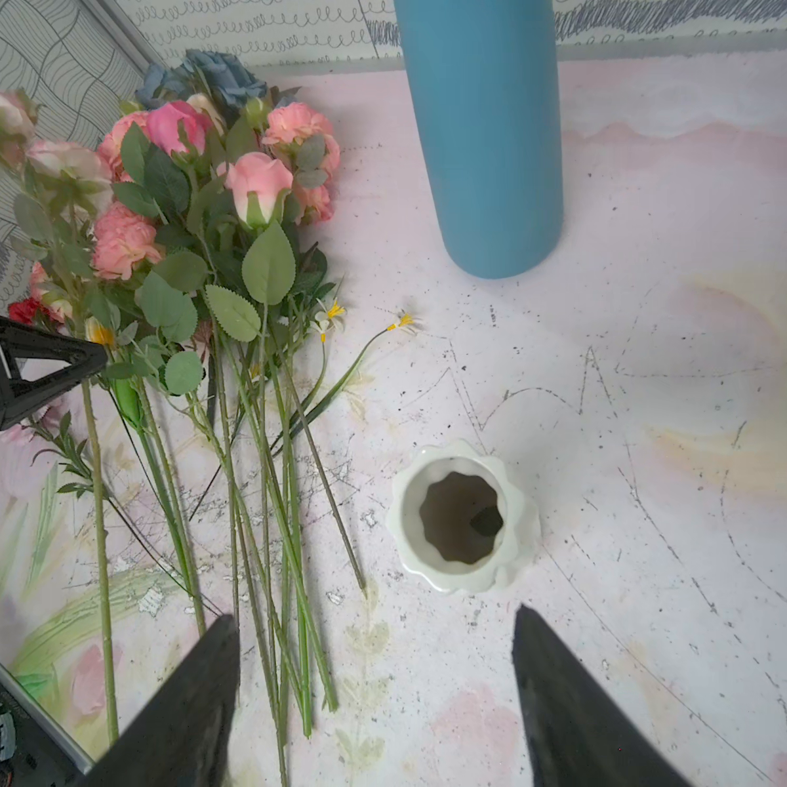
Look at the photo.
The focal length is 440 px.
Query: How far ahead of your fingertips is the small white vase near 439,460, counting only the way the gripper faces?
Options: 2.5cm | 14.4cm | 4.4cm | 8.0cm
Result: 8.0cm
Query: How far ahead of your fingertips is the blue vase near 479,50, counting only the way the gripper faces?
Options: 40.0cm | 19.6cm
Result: 19.6cm
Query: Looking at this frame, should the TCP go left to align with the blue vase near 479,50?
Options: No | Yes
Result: No
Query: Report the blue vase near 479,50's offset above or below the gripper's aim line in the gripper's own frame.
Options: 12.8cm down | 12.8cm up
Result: 12.8cm up
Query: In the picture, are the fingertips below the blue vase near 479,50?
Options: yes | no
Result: yes
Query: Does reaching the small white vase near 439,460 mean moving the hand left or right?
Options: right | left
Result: right
